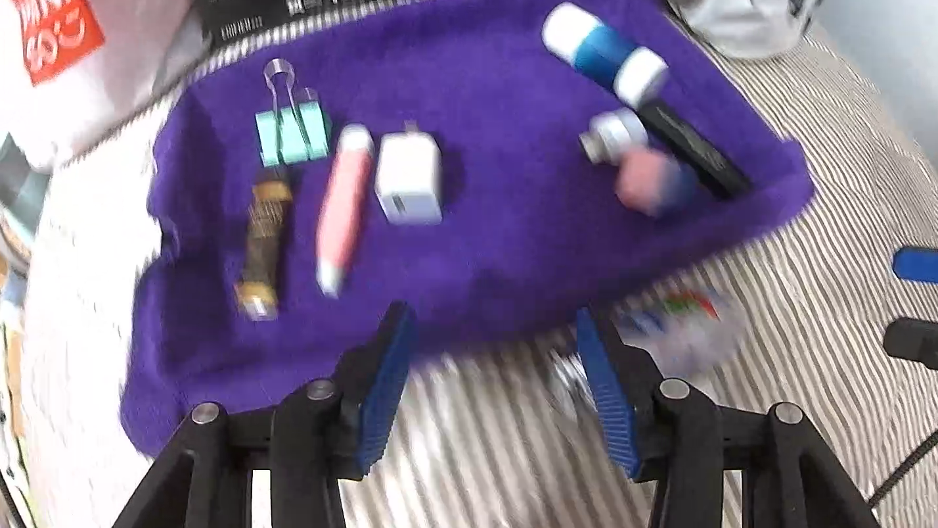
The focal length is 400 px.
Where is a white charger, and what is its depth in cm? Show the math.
Pixel: (408, 180)
Edge pixels: (408, 130), (408, 225)
Size in the image = 225 - 130 = 95 px
Real size: about 4.5 cm
Depth = focal length * real size / size in the image = 400 * 4.5 / 95 = 18.9 cm
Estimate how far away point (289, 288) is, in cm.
17.1
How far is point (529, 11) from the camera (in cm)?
26.3
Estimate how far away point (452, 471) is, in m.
0.139
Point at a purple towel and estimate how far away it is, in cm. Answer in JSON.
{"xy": [503, 120], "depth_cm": 22.8}
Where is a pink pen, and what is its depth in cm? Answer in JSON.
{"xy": [346, 200], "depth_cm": 18.4}
